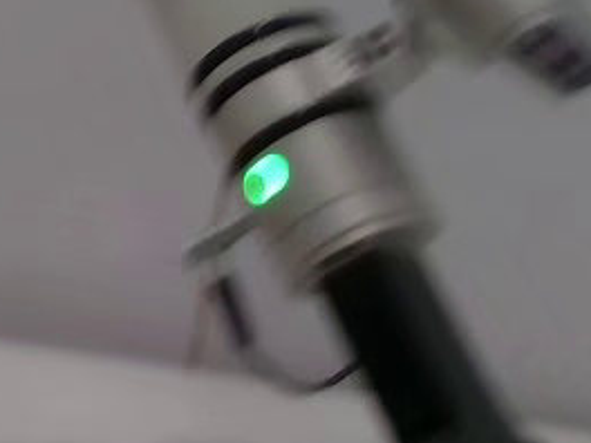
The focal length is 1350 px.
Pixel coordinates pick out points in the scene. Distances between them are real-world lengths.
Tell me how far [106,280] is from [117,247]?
0.019m

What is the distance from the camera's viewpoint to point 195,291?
28.72 inches

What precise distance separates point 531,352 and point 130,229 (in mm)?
228

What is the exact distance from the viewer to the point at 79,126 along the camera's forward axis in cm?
69.9

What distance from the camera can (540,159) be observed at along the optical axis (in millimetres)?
734

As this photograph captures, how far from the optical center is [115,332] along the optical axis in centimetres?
72.3

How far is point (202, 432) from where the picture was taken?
2.012ft

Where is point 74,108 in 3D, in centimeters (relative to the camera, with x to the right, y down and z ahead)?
(-11.5, -5.9, 69.7)

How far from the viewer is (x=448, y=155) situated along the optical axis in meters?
0.729

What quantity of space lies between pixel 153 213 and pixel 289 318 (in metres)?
0.095

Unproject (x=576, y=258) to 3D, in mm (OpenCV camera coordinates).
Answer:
(150, 19, 746)

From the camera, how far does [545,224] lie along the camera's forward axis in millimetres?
741

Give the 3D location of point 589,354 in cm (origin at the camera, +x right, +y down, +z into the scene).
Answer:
(15.9, 7.2, 75.6)

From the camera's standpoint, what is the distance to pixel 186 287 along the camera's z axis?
72.5cm

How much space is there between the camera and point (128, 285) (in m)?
0.718
